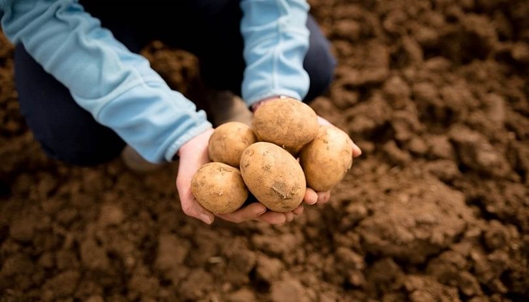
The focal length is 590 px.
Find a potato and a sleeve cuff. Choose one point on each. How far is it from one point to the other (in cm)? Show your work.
Potato: at (273, 176), depth: about 77.2 cm
Sleeve cuff: at (186, 139), depth: about 85.6 cm
Gap across the image: about 13.6 cm
Depth gap = 85.6 - 77.2 = 8.4 cm
Distance = sqrt(gap across the image^2 + depth gap^2) = sqrt(13.6^2 + 8.4^2) = 16.0 cm
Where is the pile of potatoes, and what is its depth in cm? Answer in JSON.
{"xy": [272, 159], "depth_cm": 77.6}
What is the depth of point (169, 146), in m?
0.860
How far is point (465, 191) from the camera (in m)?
1.042
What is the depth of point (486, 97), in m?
1.147
